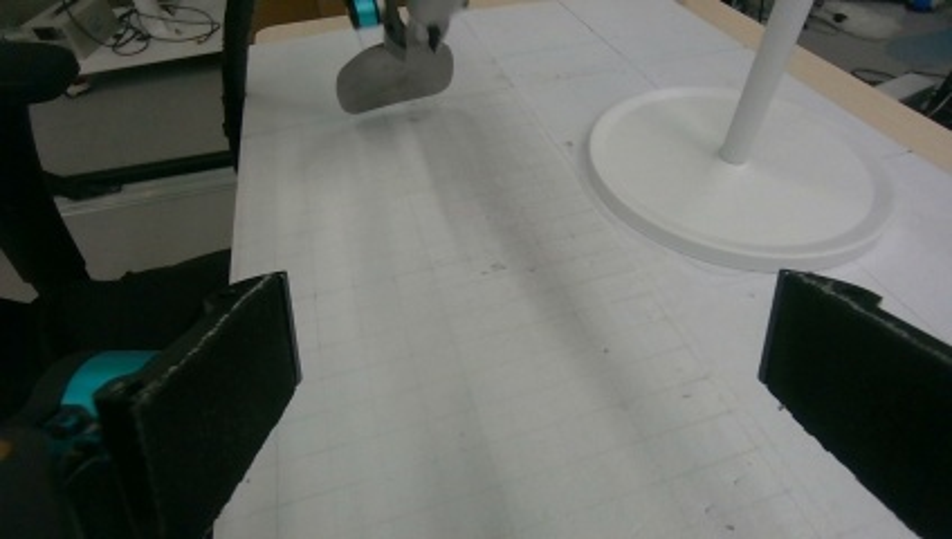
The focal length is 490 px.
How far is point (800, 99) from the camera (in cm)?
43.0
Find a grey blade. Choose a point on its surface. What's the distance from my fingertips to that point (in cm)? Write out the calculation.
Where the fingertips would meet: pixel (514, 297), depth ≈ 11.2 cm
Grey blade: pixel (382, 81), depth ≈ 37.1 cm
Forward = object depth - fingertip depth = 37.1 - 11.2 = 25.9 cm
Right of the fingertips ≈ -8.0 cm
Down from the fingertips ≈ -14.9 cm
Total distance = √(forward² + right² + down²) = √(25.9² + (-8.0)² + (-14.9)²) = 30.9 cm
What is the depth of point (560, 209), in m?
0.338
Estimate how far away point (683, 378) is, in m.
0.248
